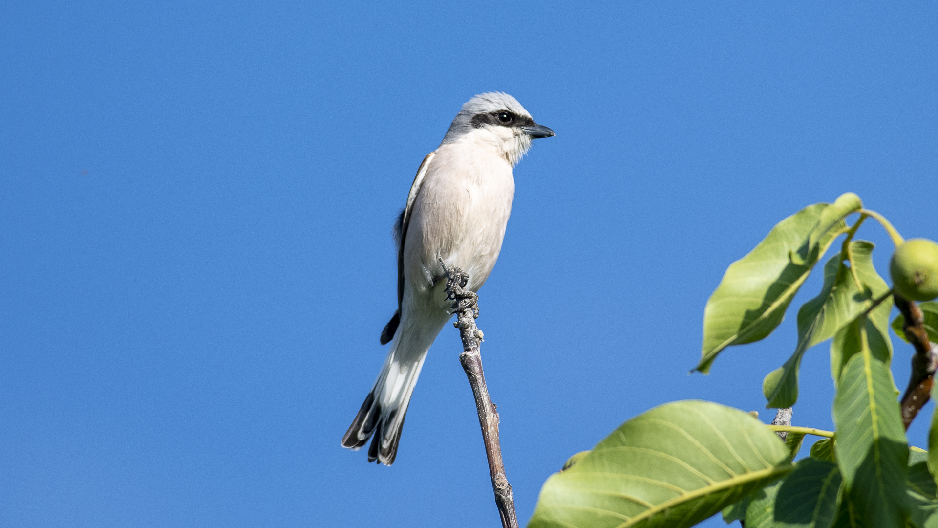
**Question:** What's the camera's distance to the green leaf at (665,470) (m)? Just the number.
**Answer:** 0.396

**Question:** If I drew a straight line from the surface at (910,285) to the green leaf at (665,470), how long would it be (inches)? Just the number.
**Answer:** 4.9

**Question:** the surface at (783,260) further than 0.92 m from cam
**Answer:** Nope

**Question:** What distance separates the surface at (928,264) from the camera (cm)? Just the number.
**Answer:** 38.3

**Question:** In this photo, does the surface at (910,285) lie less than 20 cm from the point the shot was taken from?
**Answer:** Nope

